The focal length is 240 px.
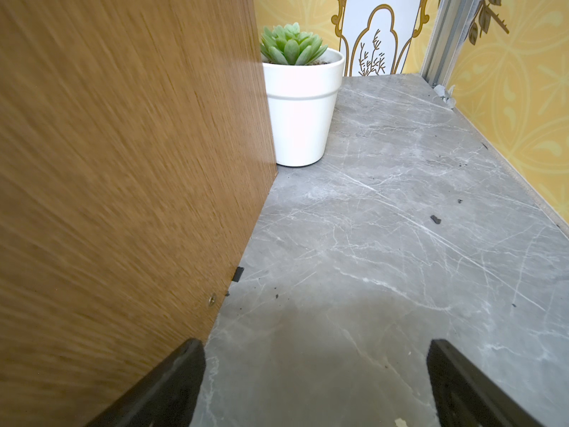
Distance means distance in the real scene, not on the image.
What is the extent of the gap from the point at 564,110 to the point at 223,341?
39.6cm

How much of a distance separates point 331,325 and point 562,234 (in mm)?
232

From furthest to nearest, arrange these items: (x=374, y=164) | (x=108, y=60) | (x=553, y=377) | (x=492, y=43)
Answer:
1. (x=492, y=43)
2. (x=374, y=164)
3. (x=553, y=377)
4. (x=108, y=60)

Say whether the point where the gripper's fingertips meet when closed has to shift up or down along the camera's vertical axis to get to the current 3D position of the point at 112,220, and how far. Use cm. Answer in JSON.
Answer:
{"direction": "up", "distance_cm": 4.9}

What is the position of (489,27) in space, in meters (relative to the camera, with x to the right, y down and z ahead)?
(0.291, -0.246, 0.308)

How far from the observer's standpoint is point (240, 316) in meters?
0.171

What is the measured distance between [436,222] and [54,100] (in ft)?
0.808

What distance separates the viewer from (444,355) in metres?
0.080

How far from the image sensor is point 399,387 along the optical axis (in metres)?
0.136

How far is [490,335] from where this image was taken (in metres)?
0.148

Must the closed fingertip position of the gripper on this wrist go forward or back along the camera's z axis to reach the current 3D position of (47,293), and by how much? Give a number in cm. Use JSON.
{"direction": "back", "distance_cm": 2.1}

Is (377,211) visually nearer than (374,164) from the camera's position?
Yes

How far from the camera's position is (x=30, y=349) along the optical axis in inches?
2.79

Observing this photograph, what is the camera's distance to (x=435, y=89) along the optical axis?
0.391 meters

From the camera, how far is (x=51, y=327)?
75 millimetres

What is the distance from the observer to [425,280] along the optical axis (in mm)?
176

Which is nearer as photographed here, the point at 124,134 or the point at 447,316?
the point at 124,134

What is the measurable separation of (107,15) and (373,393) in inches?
7.68

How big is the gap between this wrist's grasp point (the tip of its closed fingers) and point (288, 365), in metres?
0.068

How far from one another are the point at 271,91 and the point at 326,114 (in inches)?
2.43

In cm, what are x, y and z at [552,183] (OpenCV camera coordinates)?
(31.1, -3.3, 24.3)

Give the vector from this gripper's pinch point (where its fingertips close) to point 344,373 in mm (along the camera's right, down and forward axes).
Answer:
(25, 41, 50)

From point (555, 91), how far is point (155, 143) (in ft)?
1.281

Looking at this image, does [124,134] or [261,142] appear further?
[261,142]

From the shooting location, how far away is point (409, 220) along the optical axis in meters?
0.211

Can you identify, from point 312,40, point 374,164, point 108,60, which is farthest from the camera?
point 374,164

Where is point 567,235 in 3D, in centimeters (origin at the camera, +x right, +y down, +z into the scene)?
(26.1, 1.9, 19.1)
